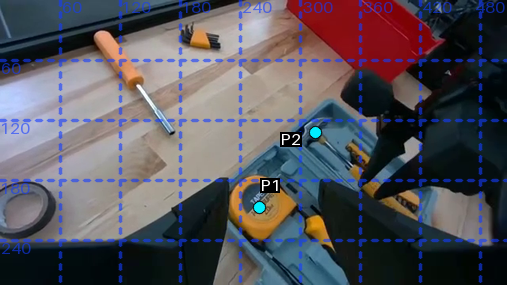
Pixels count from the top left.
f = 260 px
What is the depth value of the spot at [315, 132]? 0.34 m
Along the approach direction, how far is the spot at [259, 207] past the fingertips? 0.12 m
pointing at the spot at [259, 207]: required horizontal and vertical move 0.01 m to the left; 0.09 m down
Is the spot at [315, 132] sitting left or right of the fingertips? right
